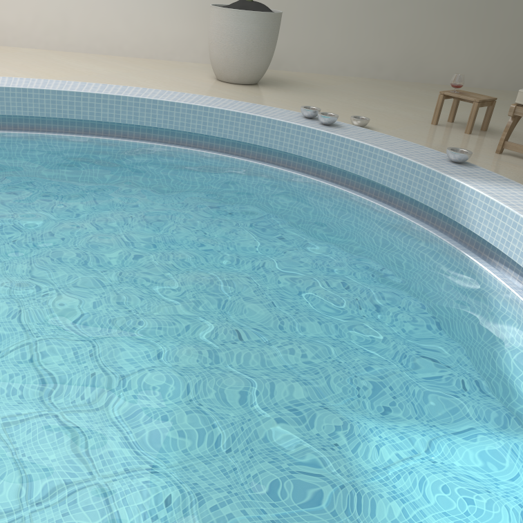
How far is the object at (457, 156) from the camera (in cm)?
353.5
